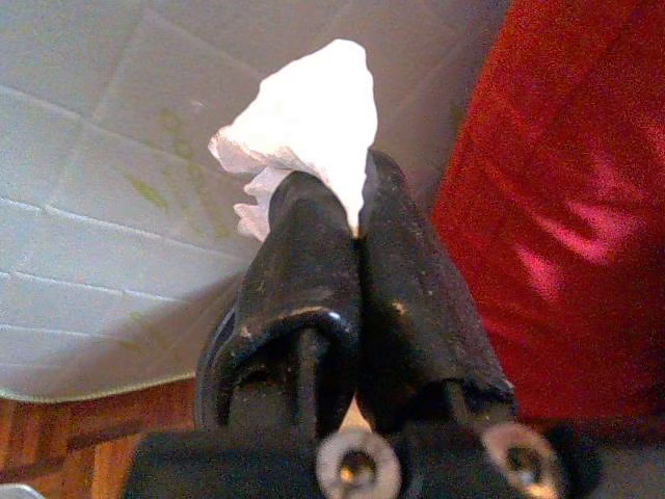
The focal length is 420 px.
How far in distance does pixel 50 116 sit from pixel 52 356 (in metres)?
0.384

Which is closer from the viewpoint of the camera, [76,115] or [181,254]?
[76,115]

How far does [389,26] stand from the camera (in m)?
0.301

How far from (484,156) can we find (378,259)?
0.882 ft

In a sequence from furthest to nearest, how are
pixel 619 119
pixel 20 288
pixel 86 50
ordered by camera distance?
pixel 20 288
pixel 86 50
pixel 619 119

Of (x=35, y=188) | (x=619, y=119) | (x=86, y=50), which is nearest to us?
(x=619, y=119)

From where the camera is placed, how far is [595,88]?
218 mm

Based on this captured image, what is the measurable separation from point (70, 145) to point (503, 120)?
322 mm

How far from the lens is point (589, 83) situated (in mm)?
218

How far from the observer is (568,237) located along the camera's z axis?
311mm

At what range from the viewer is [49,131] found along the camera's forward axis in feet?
1.043

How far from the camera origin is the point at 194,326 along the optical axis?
1.844 ft

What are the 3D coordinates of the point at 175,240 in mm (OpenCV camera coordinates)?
(-158, -7, 432)

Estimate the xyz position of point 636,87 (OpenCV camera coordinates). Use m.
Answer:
(0.155, -0.080, 0.208)

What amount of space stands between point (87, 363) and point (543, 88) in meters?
0.639

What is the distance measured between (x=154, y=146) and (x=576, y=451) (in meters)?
0.356

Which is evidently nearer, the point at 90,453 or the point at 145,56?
the point at 145,56

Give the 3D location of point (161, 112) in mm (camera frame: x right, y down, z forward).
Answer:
(-128, -104, 322)

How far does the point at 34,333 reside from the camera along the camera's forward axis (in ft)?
1.677

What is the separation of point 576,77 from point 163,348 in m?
0.574

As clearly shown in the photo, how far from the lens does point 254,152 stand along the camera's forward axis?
0.288 ft

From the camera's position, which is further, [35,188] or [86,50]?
[35,188]

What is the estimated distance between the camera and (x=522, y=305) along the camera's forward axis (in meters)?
0.390
